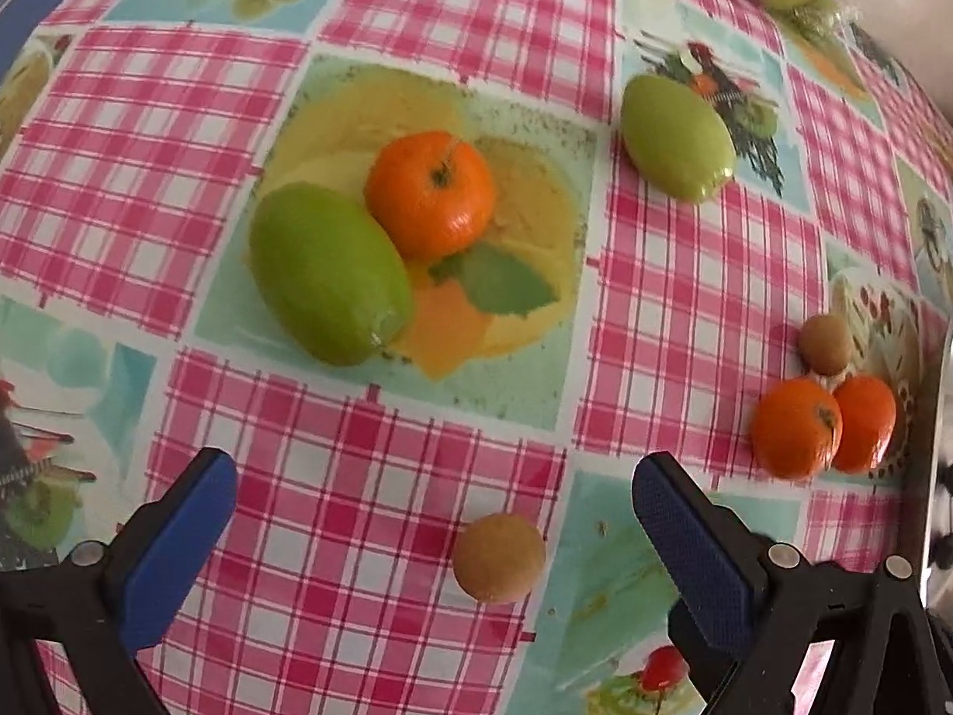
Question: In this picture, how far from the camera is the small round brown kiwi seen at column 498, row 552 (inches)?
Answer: Approx. 4.3 inches

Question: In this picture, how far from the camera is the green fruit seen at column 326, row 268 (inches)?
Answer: Approx. 4.4 inches

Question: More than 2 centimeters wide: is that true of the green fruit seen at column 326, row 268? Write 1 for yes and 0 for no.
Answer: 1

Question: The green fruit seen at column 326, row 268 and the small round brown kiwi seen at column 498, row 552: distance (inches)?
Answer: Approx. 3.2 inches

